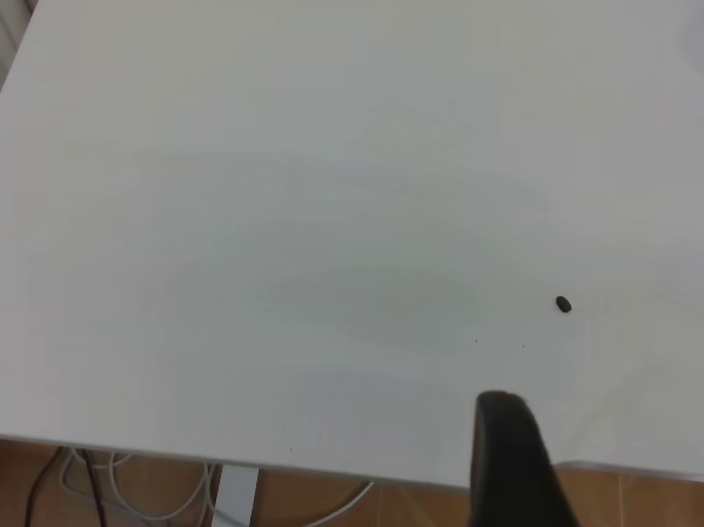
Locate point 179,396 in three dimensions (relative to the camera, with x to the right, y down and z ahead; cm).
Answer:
(-11.3, 8.7, 47.1)

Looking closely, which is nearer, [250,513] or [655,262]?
[655,262]

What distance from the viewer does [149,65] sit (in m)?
0.592

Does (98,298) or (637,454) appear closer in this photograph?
(637,454)

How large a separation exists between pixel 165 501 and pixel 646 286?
116.4 centimetres

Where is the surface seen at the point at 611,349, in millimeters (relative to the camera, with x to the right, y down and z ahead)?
(178, 59, 494)

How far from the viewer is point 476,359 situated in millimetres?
488

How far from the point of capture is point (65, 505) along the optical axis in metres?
1.418

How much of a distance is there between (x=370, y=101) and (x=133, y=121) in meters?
0.187

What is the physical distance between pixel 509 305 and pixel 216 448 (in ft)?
0.725

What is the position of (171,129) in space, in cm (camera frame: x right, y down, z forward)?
(-14.0, -10.4, 56.5)

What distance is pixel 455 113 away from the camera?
58.0 centimetres

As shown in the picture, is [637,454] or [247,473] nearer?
[637,454]

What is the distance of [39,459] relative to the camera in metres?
1.463

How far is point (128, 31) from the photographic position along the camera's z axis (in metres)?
0.607

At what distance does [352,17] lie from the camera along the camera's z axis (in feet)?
2.039

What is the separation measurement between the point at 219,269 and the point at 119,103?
0.554 ft

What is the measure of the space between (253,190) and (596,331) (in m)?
0.268

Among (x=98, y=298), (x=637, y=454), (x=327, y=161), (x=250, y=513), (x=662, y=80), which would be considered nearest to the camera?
(x=637, y=454)

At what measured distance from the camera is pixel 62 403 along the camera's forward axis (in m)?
0.467

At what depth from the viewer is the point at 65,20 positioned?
61.1cm

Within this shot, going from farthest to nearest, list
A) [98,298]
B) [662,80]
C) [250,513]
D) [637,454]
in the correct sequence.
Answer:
[250,513] → [662,80] → [98,298] → [637,454]

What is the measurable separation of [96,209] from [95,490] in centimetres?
107.2
